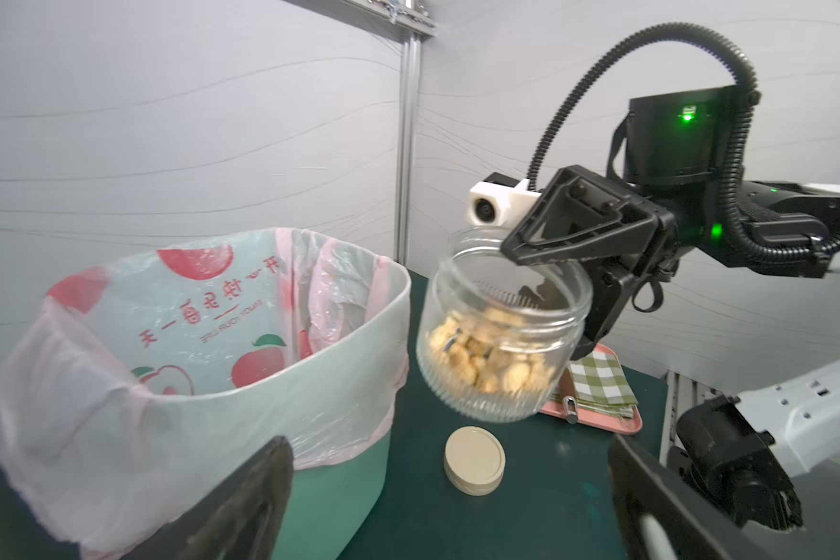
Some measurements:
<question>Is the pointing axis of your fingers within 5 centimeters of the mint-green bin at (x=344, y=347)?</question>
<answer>no</answer>
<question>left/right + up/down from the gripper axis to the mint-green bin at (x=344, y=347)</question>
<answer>6.7 centimeters left, 4.2 centimeters down</answer>
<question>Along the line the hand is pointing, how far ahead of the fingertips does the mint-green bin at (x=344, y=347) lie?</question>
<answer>approx. 10.1 centimeters</answer>
